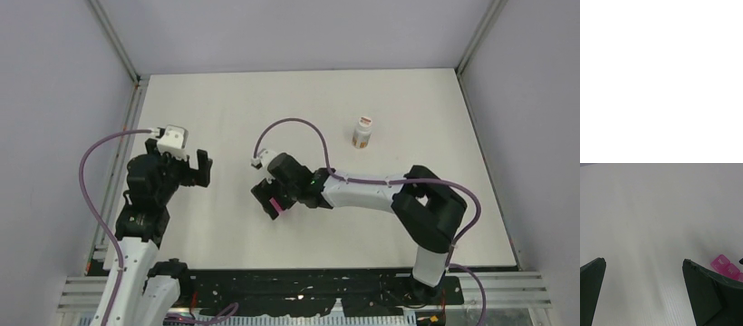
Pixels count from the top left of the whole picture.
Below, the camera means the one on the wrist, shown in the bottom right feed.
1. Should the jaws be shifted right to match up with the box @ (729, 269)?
Yes.
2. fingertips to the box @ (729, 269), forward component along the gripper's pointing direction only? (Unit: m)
Roughly 0.071 meters.
